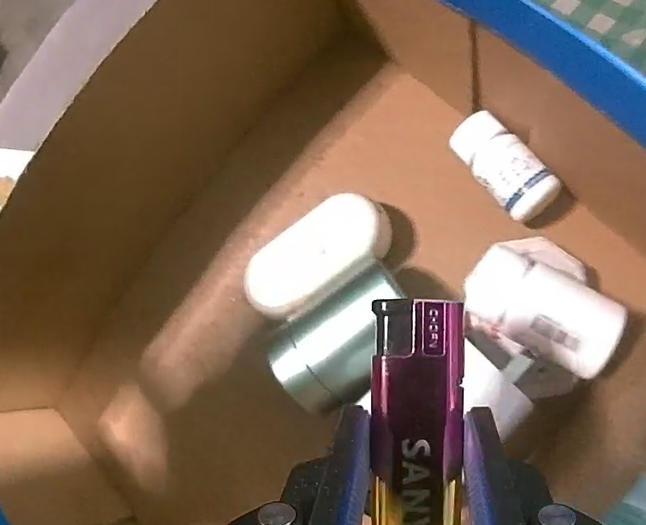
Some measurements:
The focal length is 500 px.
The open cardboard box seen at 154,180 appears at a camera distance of 24.5 cm.
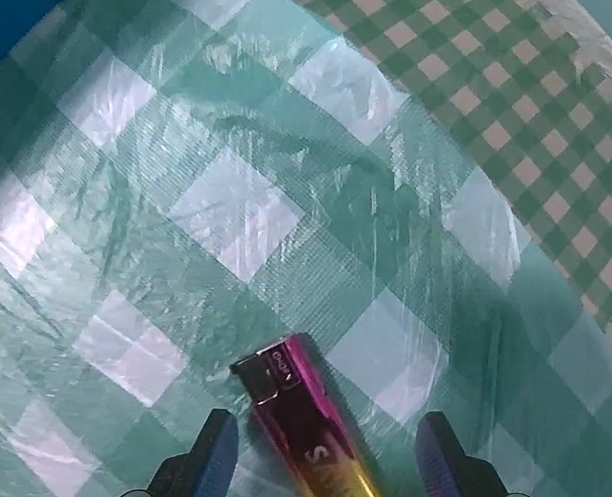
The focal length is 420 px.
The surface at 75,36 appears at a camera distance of 14.1 cm.
